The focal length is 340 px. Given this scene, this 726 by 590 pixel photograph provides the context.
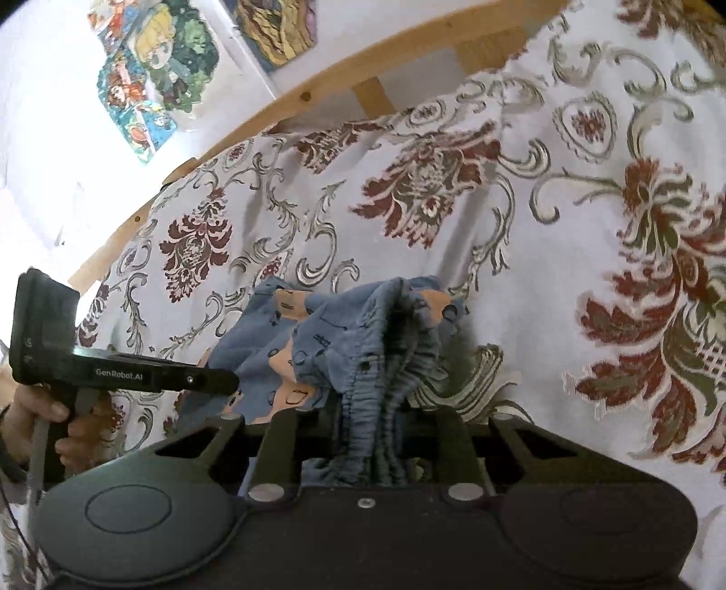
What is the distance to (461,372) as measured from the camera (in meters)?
0.176

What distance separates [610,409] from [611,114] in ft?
0.715

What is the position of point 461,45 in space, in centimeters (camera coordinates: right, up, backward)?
(14.3, 41.0, -38.3)

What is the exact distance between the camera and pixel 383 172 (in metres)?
0.345

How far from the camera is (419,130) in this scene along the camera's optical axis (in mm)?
385

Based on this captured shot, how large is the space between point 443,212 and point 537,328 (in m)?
0.135

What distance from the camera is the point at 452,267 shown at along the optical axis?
0.233 meters

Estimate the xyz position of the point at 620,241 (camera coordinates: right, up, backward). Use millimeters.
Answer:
(153, 43, -159)

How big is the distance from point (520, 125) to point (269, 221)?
360 millimetres

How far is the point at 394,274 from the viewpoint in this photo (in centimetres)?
27.4

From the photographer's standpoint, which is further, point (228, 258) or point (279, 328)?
point (228, 258)

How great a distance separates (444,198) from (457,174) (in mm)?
27

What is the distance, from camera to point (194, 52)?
52.3cm

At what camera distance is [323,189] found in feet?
1.424

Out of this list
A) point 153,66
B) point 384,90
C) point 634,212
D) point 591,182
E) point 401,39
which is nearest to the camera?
point 634,212

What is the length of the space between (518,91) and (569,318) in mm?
249

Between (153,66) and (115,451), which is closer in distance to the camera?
(115,451)

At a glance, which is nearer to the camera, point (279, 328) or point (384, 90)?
point (279, 328)

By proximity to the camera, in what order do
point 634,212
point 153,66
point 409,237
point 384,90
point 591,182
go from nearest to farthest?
1. point 634,212
2. point 591,182
3. point 409,237
4. point 384,90
5. point 153,66

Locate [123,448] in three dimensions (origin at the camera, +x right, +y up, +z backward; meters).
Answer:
(-0.285, -0.158, -0.296)

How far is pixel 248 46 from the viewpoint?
0.504 metres

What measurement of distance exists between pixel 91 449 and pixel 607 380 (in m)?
0.498

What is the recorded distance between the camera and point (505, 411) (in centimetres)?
14.4
